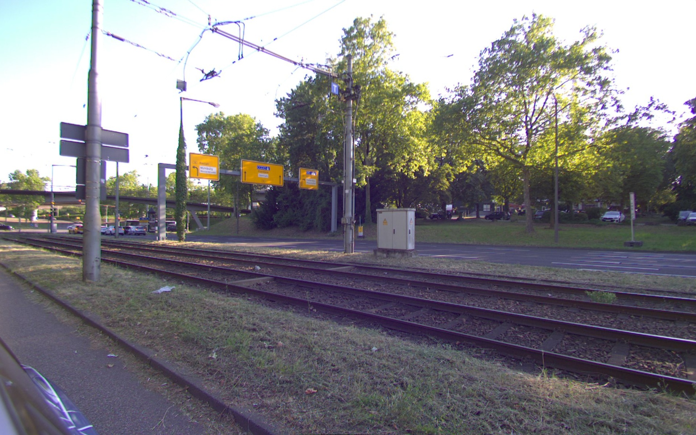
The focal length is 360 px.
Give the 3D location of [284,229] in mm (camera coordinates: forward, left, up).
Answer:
(48548, 7807, -1732)

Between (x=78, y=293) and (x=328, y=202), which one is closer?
(x=78, y=293)

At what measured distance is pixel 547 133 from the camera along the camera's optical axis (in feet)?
84.4

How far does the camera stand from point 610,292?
706 cm

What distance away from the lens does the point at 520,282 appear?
9163 mm

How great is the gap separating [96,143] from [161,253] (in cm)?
1175

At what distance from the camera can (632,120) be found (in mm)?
24105

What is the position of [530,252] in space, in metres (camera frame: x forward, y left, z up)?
(20.17, -10.46, -1.96)

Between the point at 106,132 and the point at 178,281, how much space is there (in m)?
3.99

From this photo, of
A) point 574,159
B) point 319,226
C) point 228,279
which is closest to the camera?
point 228,279

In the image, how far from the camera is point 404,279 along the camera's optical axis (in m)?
10.2

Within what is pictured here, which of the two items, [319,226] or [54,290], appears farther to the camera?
[319,226]

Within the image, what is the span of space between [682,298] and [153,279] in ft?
37.1

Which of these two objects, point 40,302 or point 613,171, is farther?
point 613,171

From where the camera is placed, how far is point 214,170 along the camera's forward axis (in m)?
29.9

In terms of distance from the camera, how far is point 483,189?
6473 centimetres

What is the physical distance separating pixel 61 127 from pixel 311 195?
127ft

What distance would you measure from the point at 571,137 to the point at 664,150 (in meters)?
5.66

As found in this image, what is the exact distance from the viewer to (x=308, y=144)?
45.7 meters

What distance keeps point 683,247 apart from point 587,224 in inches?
912

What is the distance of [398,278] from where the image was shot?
1044 centimetres

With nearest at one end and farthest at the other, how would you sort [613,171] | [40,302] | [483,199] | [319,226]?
[40,302]
[613,171]
[319,226]
[483,199]

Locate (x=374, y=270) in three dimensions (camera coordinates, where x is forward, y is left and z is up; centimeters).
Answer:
(1147, -100, -167)
